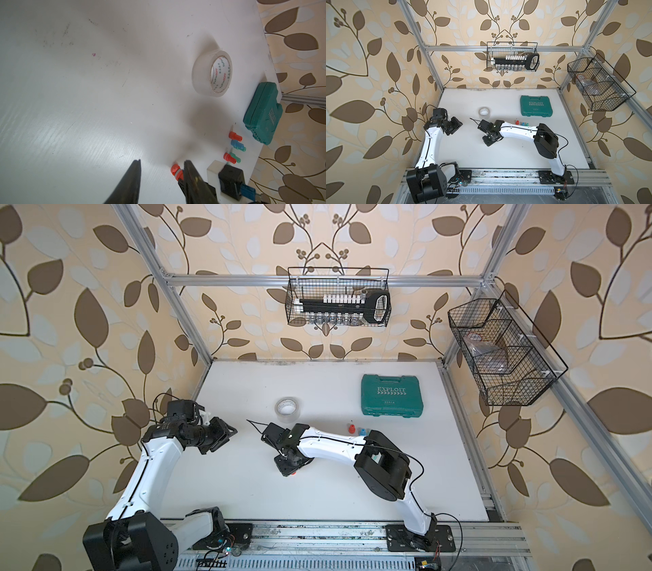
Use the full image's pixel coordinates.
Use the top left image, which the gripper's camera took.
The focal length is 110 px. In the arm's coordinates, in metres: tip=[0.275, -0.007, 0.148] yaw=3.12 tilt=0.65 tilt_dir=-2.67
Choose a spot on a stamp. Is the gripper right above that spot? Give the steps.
Stamp: at (177, 171)
Going straight down, the gripper lands at: (120, 119)
Error right in the picture ≈ 0.126 m
Error up in the picture ≈ -0.149 m
Picture right, in the arm's axes = (cos(yaw), sin(yaw)) = (cos(3.12), sin(3.12)) = (-1.000, 0.022)
Picture up, in the arm's axes = (-sin(yaw), cos(yaw)) = (-0.022, -1.000)
Move = error right · picture right + error up · picture up = 0.126 · (-1.000, 0.022) + (-0.149) · (-0.022, -1.000) = (-0.123, 0.152) m
Target = tip + move = (0.275, -0.007) + (-0.123, 0.152) = (0.152, 0.145) m
Length of the move = √((-0.123)² + 0.152²) = 0.196 m
Lined up (within 0.02 m)? 0.196 ≥ 0.02, so no
